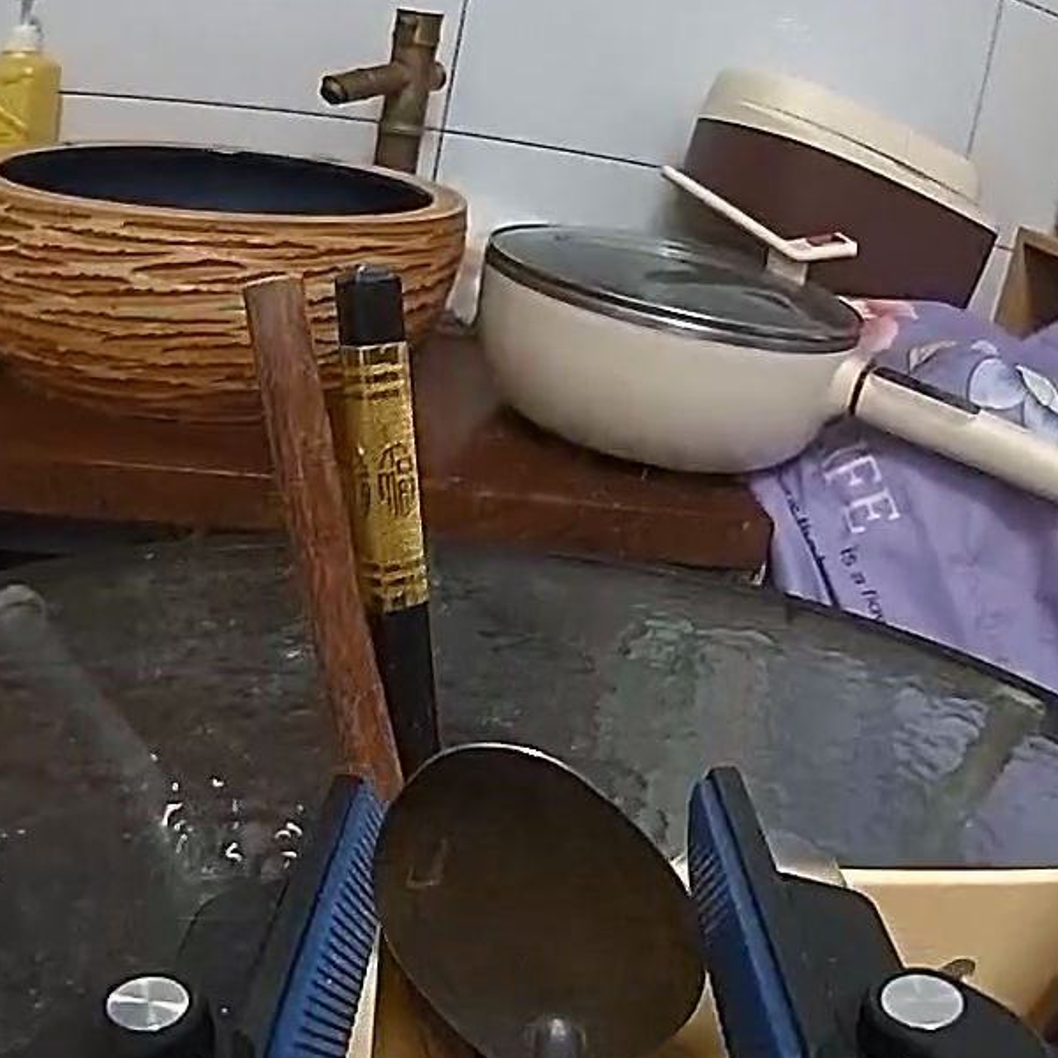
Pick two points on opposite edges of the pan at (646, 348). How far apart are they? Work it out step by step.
Actual size ~ 36.6 cm
Opposite edges: (478, 319), (989, 413)
Size in pixels = sqrt((989 - 478)**2 + (413 - 319)**2) = 520 px
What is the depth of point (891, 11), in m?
1.052
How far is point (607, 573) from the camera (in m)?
0.612
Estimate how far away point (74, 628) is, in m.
0.457
